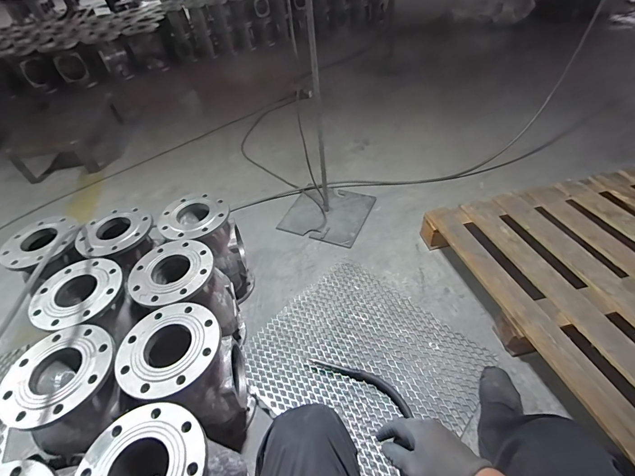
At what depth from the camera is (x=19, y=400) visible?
26.34 inches

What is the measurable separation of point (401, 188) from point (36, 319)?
4.676ft

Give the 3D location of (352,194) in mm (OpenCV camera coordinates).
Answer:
(171, -213, 1633)

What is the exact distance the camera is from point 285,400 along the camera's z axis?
3.098ft

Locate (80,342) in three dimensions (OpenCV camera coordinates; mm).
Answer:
(-529, 233, 747)

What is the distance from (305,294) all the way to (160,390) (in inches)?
24.50

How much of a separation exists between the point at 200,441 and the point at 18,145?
2125mm

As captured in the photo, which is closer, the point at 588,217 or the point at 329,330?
the point at 329,330

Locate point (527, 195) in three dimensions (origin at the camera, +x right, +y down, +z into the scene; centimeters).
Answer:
(86.2, -17.3, 137.0)

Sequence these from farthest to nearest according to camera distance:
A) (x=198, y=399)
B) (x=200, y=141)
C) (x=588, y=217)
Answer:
(x=200, y=141)
(x=588, y=217)
(x=198, y=399)

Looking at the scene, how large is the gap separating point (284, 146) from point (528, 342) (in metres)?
1.789

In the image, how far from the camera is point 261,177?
1796mm

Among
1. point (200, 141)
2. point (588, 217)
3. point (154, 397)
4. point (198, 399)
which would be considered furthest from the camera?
point (200, 141)

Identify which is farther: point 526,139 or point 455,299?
point 526,139

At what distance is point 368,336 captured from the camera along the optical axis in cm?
109.1

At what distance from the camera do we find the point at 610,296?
99.0 cm

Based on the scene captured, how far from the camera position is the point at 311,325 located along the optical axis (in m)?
1.127

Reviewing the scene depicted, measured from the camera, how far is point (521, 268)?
3.610 feet

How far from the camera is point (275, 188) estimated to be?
5.626ft

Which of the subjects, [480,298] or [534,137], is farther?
[534,137]

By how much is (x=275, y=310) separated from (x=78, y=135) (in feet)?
5.877

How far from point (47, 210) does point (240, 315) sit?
4.716 ft

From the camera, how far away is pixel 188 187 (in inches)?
74.90
